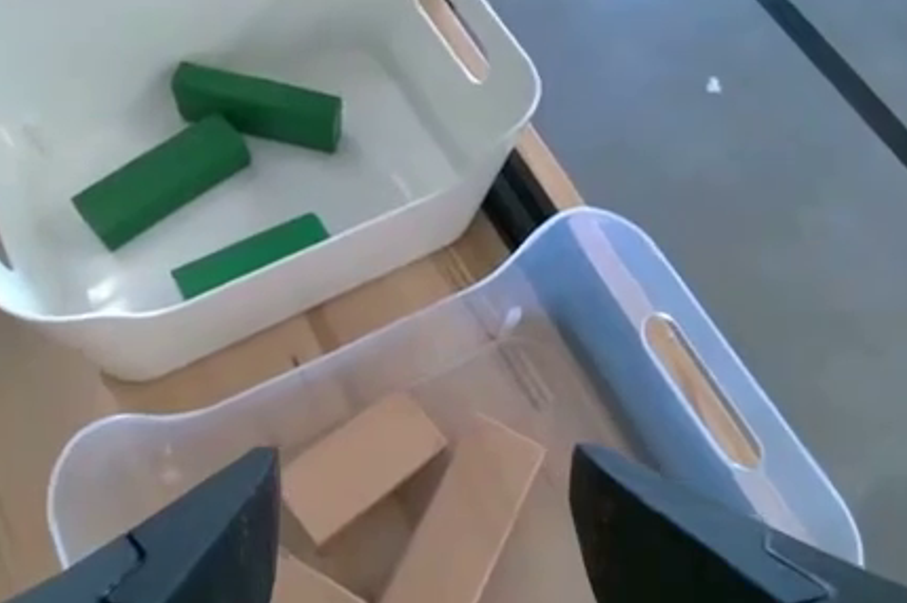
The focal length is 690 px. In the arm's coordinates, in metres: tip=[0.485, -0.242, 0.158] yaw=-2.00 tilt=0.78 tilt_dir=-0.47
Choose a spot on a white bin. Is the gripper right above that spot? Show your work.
White bin: pixel (45, 51)
Going straight down, the gripper lands at: (381, 579)
Offset right in the image ≈ -0.140 m
Offset up in the image ≈ 0.200 m
Image right, in the arm's axes = (cos(yaw), sin(yaw)) = (cos(-2.00), sin(-2.00)) = (-0.416, -0.909)
Image up, in the arm's axes = (-sin(yaw), cos(yaw)) = (0.909, -0.416)
Move = offset right × image right + offset up × image up = -0.140 × (-0.416, -0.909) + 0.200 × (0.909, -0.416) = (0.240, 0.044) m
Target = tip + move = (0.485, -0.242) + (0.240, 0.044) = (0.725, -0.198) m
Length of the move = √(0.240² + 0.044²) = 0.244 m
Lined up (within 0.02 m)? 0.244 ≥ 0.02, so no
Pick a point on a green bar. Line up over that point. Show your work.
Green bar: pixel (190, 273)
Going straight down, the gripper lands at: (381, 579)
Offset right in the image ≈ -0.077 m
Offset up in the image ≈ 0.115 m
Image right, in the arm's axes = (cos(yaw), sin(yaw)) = (cos(-2.00), sin(-2.00)) = (-0.416, -0.909)
Image up, in the arm's axes = (-sin(yaw), cos(yaw)) = (0.909, -0.416)
Move = offset right × image right + offset up × image up = -0.077 × (-0.416, -0.909) + 0.115 × (0.909, -0.416) = (0.137, 0.022) m
Target = tip + move = (0.485, -0.242) + (0.137, 0.022) = (0.622, -0.220) m
Length of the move = √(0.137² + 0.022²) = 0.139 m
Lined up before moving (within 0.02 m)? 0.139 ≥ 0.02, so no
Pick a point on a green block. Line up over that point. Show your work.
Green block: pixel (199, 157)
Going straight down, the gripper lands at: (381, 579)
Offset right in the image ≈ -0.080 m
Offset up in the image ≈ 0.175 m
Image right, in the arm's axes = (cos(yaw), sin(yaw)) = (cos(-2.00), sin(-2.00)) = (-0.416, -0.909)
Image up, in the arm's axes = (-sin(yaw), cos(yaw)) = (0.909, -0.416)
Move = offset right × image right + offset up × image up = -0.080 × (-0.416, -0.909) + 0.175 × (0.909, -0.416) = (0.192, 0.000) m
Target = tip + move = (0.485, -0.242) + (0.192, 0.000) = (0.677, -0.242) m
Length of the move = √(0.192² + 0.000²) = 0.192 m
Lined up before moving (within 0.02 m)? 0.192 ≥ 0.02, so no
